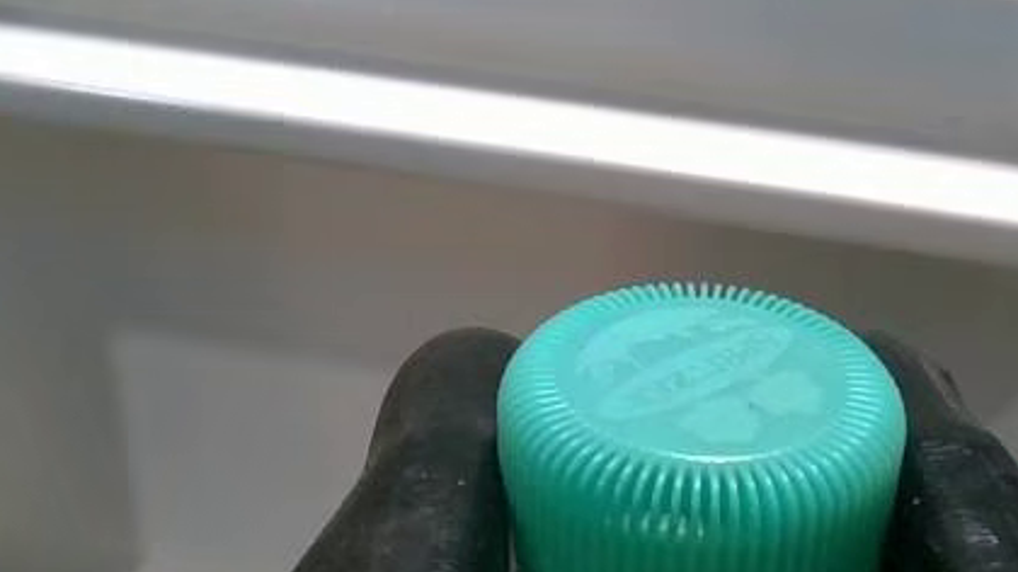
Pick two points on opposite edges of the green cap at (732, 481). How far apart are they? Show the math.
Actual size ≈ 2.8 cm
Opposite edges: (507, 481), (895, 481)
Apparent size = 895 - 507 = 388 px
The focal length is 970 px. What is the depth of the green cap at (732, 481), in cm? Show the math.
Depth = focal length · actual size / apparent size = 970 · 2.8 / 388 = 7.0 cm
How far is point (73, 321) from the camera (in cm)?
28.8
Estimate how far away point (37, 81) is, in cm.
19.6
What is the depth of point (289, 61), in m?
0.182
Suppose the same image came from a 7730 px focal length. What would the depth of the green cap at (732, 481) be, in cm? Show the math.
Depth = focal length · actual size / apparent size = 7730 · 2.8 / 388 = 55.8 cm
